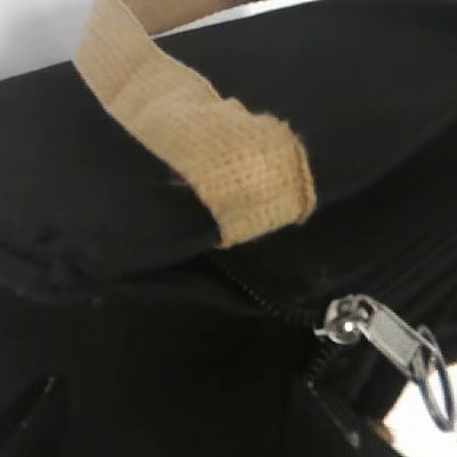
Input: how much do i slide the jaws over and up or down so they're lined up on the zipper located at x=353, y=318
Output: right by 1.4in, up by 0.8in
Input: How much distance separates the camera from the zipper located at x=353, y=318?
Output: roughly 4.8in
